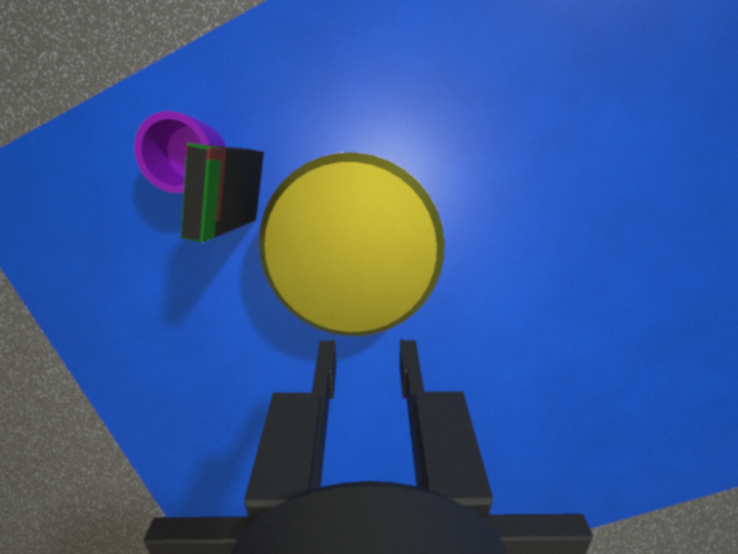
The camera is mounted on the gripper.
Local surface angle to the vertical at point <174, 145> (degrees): 89
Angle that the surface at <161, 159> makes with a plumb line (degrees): 6
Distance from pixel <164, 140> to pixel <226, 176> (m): 0.06
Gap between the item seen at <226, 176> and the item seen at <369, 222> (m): 0.01
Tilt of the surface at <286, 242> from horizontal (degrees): 0
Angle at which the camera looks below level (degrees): 74
